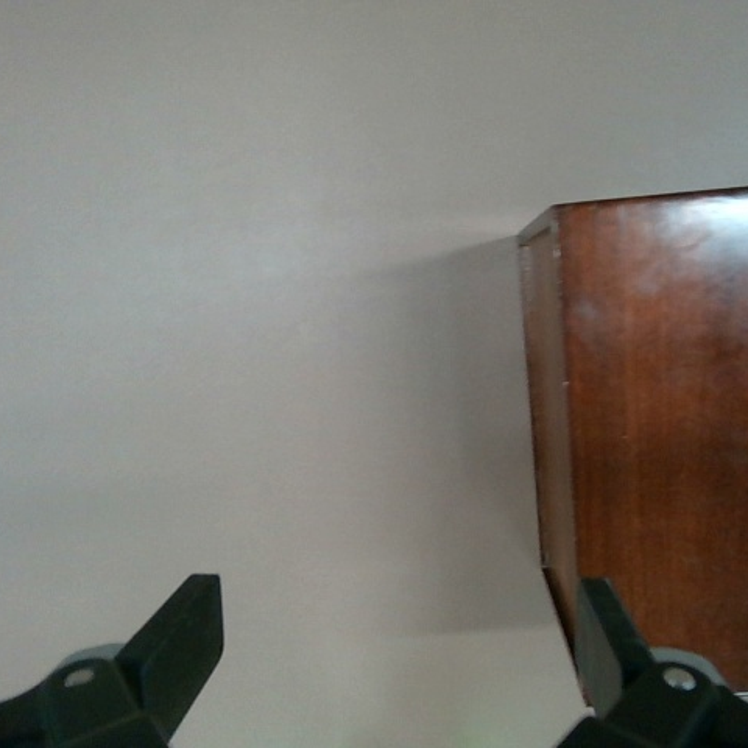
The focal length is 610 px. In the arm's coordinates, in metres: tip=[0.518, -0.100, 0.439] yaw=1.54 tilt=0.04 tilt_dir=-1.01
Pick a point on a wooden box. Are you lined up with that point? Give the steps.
Wooden box: pixel (728, 343)
Spot straight below the gripper: (440, 394)
Gap right in the picture: about 0.188 m
Gap up in the picture: about 0.058 m
Picture right, in the arm's axes = (cos(yaw), sin(yaw)) = (cos(1.54), sin(1.54)) = (0.031, 1.000)
Picture up, in the arm's axes = (-sin(yaw), cos(yaw)) = (-1.000, 0.031)
Move = gap right * picture right + gap up * picture up = 0.188 * (0.031, 1.000) + 0.058 * (-1.000, 0.031) = (-0.052, 0.190) m
Goal = tip + move = (0.518, -0.100) + (-0.052, 0.190) = (0.466, 0.090) m
Distance to move = sqrt((-0.052)^2 + 0.190^2) = 0.197 m
Lined up (within 0.02 m)? 0.197 >= 0.02, so no
